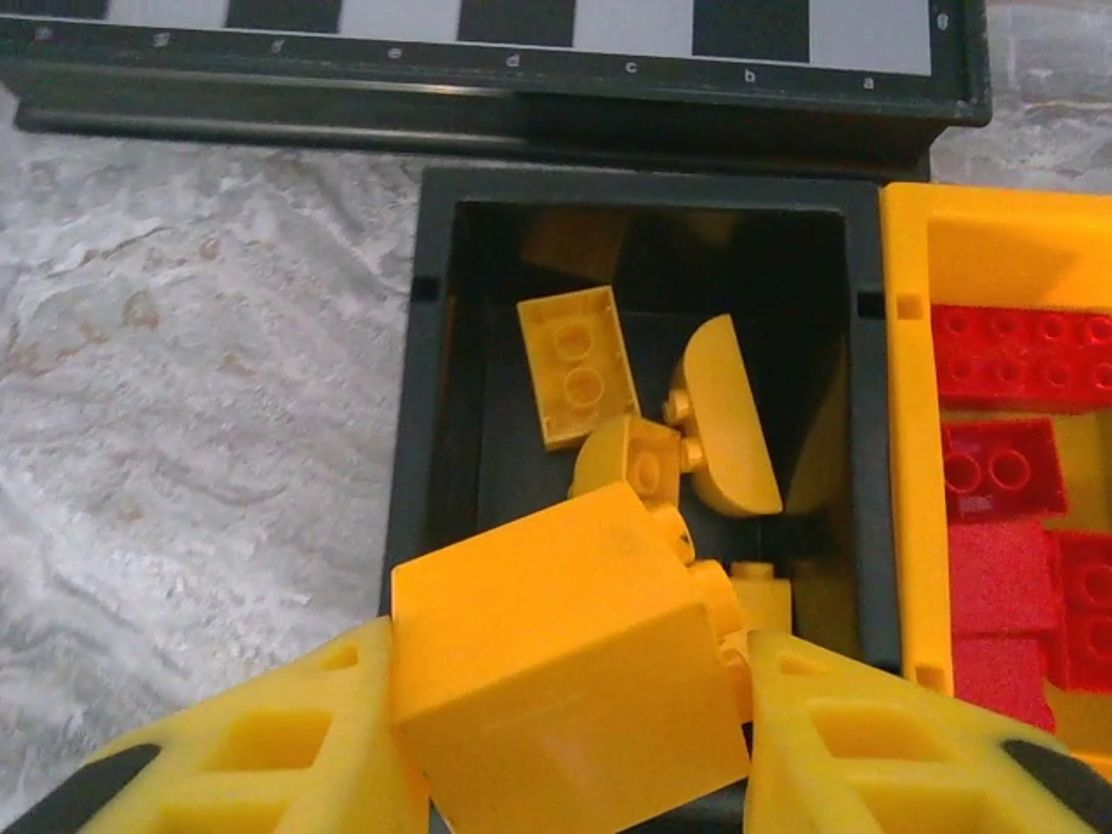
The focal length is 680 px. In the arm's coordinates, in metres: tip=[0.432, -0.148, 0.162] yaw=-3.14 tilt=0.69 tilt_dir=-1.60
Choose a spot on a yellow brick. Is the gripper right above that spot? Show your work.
Yellow brick: pixel (556, 652)
Going straight down, the gripper lands at: (574, 674)
Offset right in the picture ~ -0.002 m
Offset up in the picture ~ 0.005 m
Picture right, in the arm's axes = (cos(yaw), sin(yaw)) = (cos(-3.14), sin(-3.14)) = (-1.000, -0.002)
Picture up, in the arm's axes = (-sin(yaw), cos(yaw)) = (0.002, -1.000)
Move = offset right * picture right + offset up * picture up = -0.002 * (-1.000, -0.002) + 0.005 * (0.002, -1.000) = (0.002, -0.005) m
New position = tip + move = (0.432, -0.148) + (0.002, -0.005) = (0.434, -0.153) m
Length of the move = sqrt(0.002**2 + (-0.005)**2) = 0.005 m
Lined up (within 0.02 m)? 0.005 < 0.02, so yes
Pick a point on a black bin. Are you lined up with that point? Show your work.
Black bin: pixel (443, 433)
Going straight down, the gripper lands at: (574, 674)
Offset right in the picture ~ -0.032 m
Offset up in the picture ~ 0.050 m
Picture right, in the arm's axes = (cos(yaw), sin(yaw)) = (cos(-3.14), sin(-3.14)) = (-1.000, -0.002)
Picture up, in the arm's axes = (-sin(yaw), cos(yaw)) = (0.002, -1.000)
Move = offset right * picture right + offset up * picture up = -0.032 * (-1.000, -0.002) + 0.050 * (0.002, -1.000) = (0.032, -0.050) m
New position = tip + move = (0.432, -0.148) + (0.032, -0.050) = (0.464, -0.198) m
Length of the move = sqrt(0.032**2 + (-0.050)**2) = 0.059 m
Lined up (within 0.02 m)? 0.059 >= 0.02, so no
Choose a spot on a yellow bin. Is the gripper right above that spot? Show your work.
Yellow bin: pixel (907, 433)
Going straight down, the gripper lands at: (574, 674)
Offset right in the picture ~ 0.082 m
Offset up in the picture ~ 0.048 m
Picture right, in the arm's axes = (cos(yaw), sin(yaw)) = (cos(-3.14), sin(-3.14)) = (-1.000, -0.002)
Picture up, in the arm's axes = (-sin(yaw), cos(yaw)) = (0.002, -1.000)
Move = offset right * picture right + offset up * picture up = 0.082 * (-1.000, -0.002) + 0.048 * (0.002, -1.000) = (-0.082, -0.048) m
New position = tip + move = (0.432, -0.148) + (-0.082, -0.048) = (0.350, -0.196) m
Length of the move = sqrt((-0.082)**2 + (-0.048)**2) = 0.095 m
Lined up (within 0.02 m)? 0.095 >= 0.02, so no
